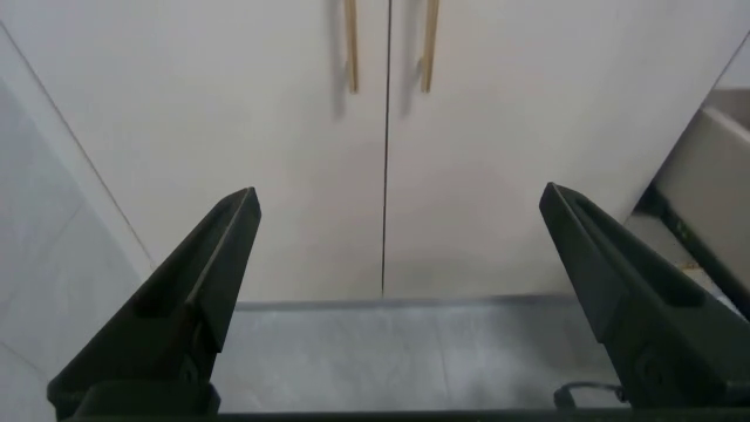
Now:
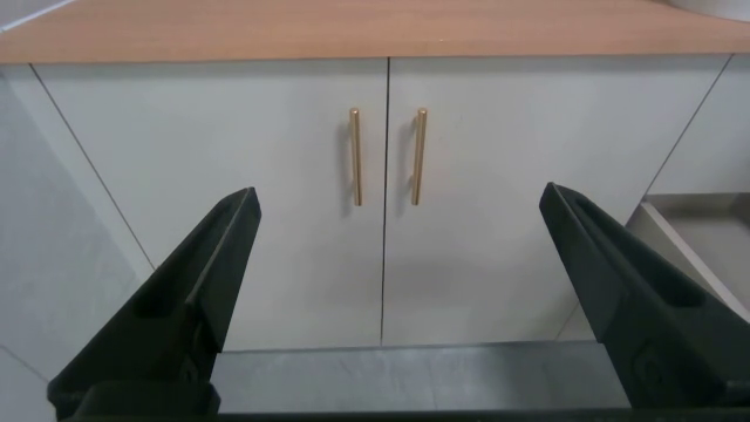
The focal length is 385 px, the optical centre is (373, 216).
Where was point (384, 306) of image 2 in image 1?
[386, 250]
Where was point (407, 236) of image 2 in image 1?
[413, 149]
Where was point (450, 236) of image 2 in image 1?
[465, 150]
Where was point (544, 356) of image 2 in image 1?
[565, 315]
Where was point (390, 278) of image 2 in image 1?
[393, 210]
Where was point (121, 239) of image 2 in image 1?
[58, 132]
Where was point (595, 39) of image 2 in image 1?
out of view
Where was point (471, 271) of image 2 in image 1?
[488, 202]
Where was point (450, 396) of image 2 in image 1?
[460, 357]
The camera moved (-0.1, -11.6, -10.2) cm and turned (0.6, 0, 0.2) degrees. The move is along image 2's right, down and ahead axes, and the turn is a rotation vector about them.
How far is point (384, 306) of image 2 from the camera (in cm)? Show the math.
In image 1: (386, 250)
Lens distortion: small
With the camera's turn undone = (386, 250) rotated by (-0.6, 0, -0.2) degrees = (386, 254)
Disparity in y = 254 - 306 = -52 px
Pixels from centre = 254 - 216 = 38 px
Depth = (focal length * move down - pixels from centre * move ahead) / disparity = (385 * (-11.6) - 38 * (-10.2)) / (-52) = (-4466 - (-387.6)) / (-52) = -4078.4 / (-52) = 78.4 cm
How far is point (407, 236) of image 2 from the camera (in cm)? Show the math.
In image 1: (413, 149)
Lens distortion: small
With the camera's turn undone = (413, 149) rotated by (-0.6, 0, -0.2) degrees = (413, 153)
Disparity in y = 153 - 236 = -83 px
Pixels from centre = 153 - 216 = -63 px
Depth = (focal length * move down - pixels from centre * move ahead) / disparity = (385 * (-11.6) - (-63) * (-10.2)) / (-83) = (-4466 - 642.6) / (-83) = -5108.6 / (-83) = 61.5 cm
